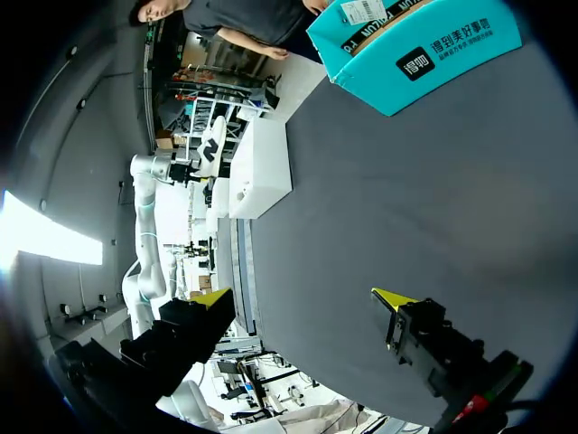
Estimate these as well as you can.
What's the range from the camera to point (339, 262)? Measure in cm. about 43.9 centimeters
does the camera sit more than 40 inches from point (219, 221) yes
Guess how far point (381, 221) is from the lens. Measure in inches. about 13.5 inches
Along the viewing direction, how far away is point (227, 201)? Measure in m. about 1.610 meters
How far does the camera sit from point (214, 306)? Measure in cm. about 8.2 centimeters
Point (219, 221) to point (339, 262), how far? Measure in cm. about 201.3 centimeters
